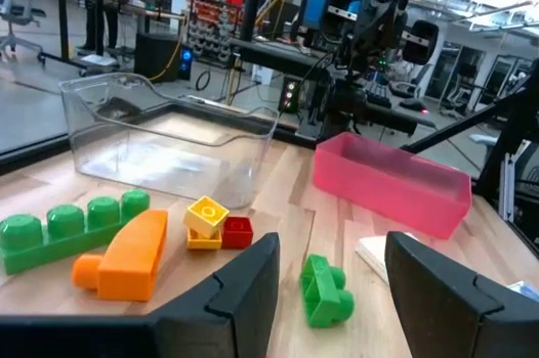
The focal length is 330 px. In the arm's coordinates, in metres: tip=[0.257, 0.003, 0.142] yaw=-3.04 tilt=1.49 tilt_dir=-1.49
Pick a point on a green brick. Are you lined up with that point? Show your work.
Green brick: at (325, 292)
Going straight down, the gripper lands: below the picture
Offset right in the picture: about 0.037 m
Offset up in the picture: about 0.129 m
Picture right, in the arm's axes = (cos(yaw), sin(yaw)) = (cos(-3.04), sin(-3.04)) = (-0.995, -0.101)
Picture up, in the arm's axes = (-sin(yaw), cos(yaw)) = (0.101, -0.995)
Move = offset right * picture right + offset up * picture up = 0.037 * (-0.995, -0.101) + 0.129 * (0.101, -0.995) = (-0.024, -0.132) m
Goal = tip + move = (0.257, 0.003) + (-0.024, -0.132) = (0.233, -0.129) m
Length of the move = sqrt((-0.024)^2 + (-0.132)^2) = 0.134 m
Lined up (within 0.02 m)? 0.134 >= 0.02, so no
